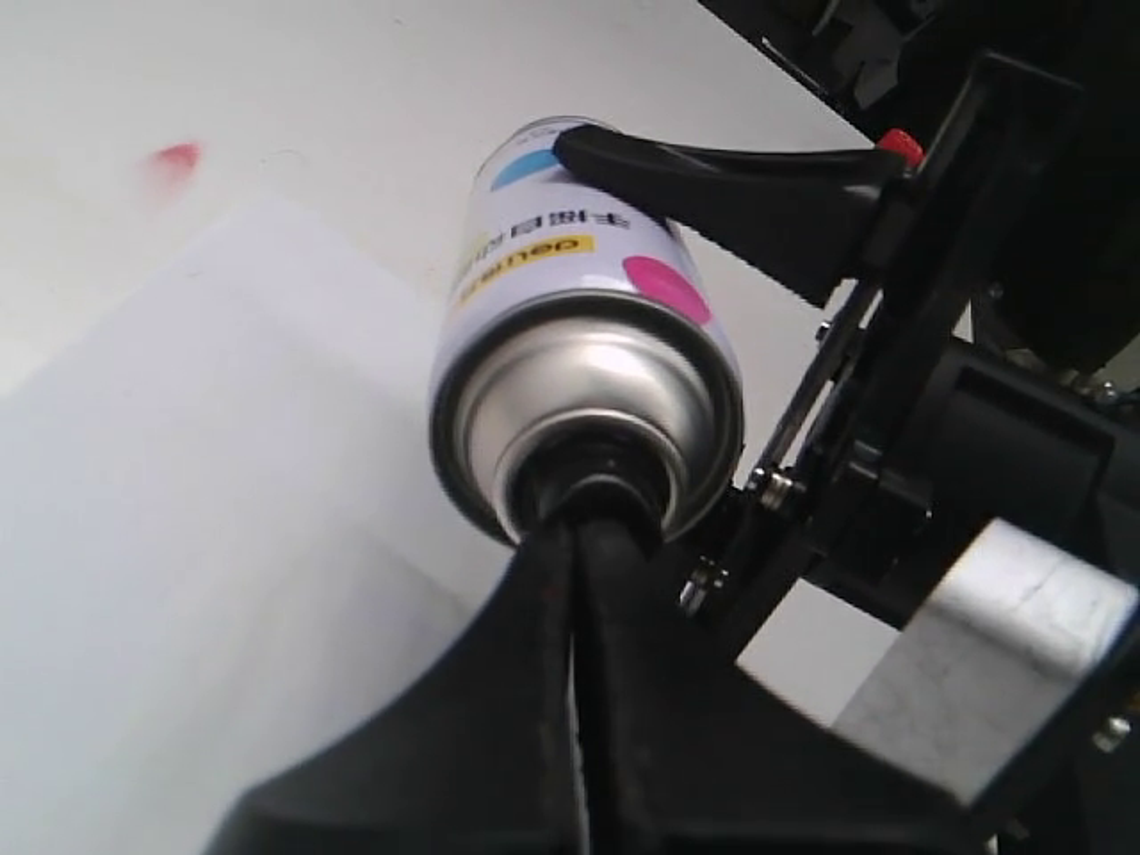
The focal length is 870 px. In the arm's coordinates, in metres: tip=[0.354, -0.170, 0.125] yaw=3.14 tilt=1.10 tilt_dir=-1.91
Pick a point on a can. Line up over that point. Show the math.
Can: pixel (583, 330)
Spot straight below the gripper: (253, 816)
Offset right in the picture ≈ -0.002 m
Offset up in the picture ≈ 0.048 m
Picture right, in the arm's axes = (cos(yaw), sin(yaw)) = (cos(3.14), sin(3.14)) = (-1.000, 0.002)
Picture up, in the arm's axes = (-sin(yaw), cos(yaw)) = (-0.002, -1.000)
Move = offset right × picture right + offset up × picture up = -0.002 × (-1.000, 0.002) + 0.048 × (-0.002, -1.000) = (0.002, -0.048) m
Goal = tip + move = (0.354, -0.170) + (0.002, -0.048) = (0.356, -0.218) m
Length of the move = √(0.002² + (-0.048)²) = 0.048 m
Lined up before the move (within 0.02 m)? 0.048 ≥ 0.02, so no
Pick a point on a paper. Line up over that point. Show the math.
Paper: pixel (239, 560)
Spot straight below the gripper: (253, 816)
Offset right in the picture ≈ -0.017 m
Offset up in the picture ≈ 0.066 m
Picture right, in the arm's axes = (cos(yaw), sin(yaw)) = (cos(3.14), sin(3.14)) = (-1.000, 0.002)
Picture up, in the arm's axes = (-sin(yaw), cos(yaw)) = (-0.002, -1.000)
Move = offset right × picture right + offset up × picture up = -0.017 × (-1.000, 0.002) + 0.066 × (-0.002, -1.000) = (0.017, -0.066) m
Goal = tip + move = (0.354, -0.170) + (0.017, -0.066) = (0.371, -0.236) m
Length of the move = √(0.017² + (-0.066)²) = 0.068 m
Lined up before the move (within 0.02 m)? 0.068 ≥ 0.02, so no
